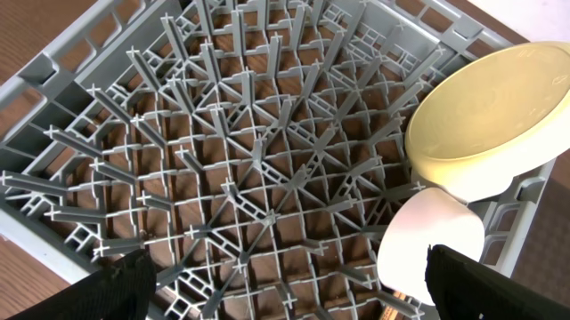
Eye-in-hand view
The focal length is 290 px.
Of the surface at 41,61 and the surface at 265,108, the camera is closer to the surface at 41,61.
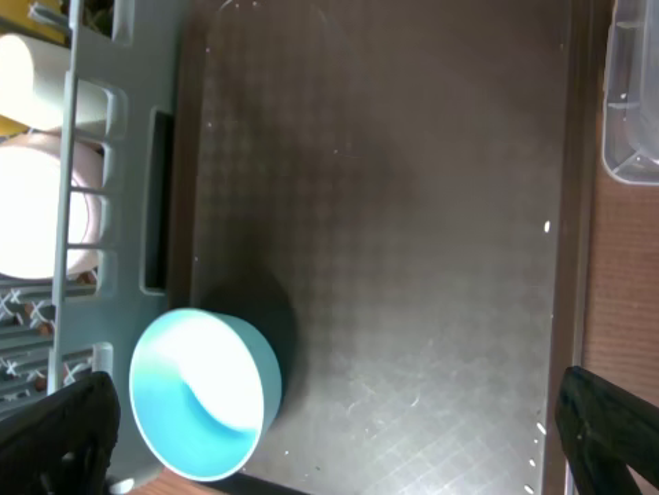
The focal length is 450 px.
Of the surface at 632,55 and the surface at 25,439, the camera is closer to the surface at 25,439.
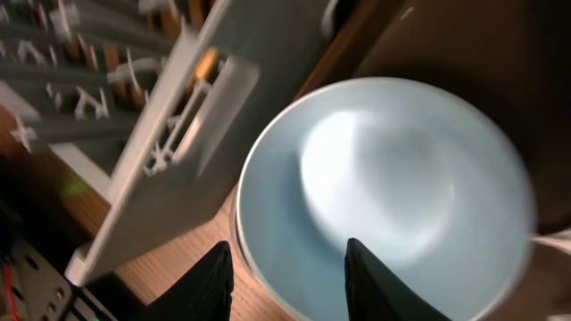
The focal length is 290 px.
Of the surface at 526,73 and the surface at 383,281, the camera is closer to the surface at 383,281.
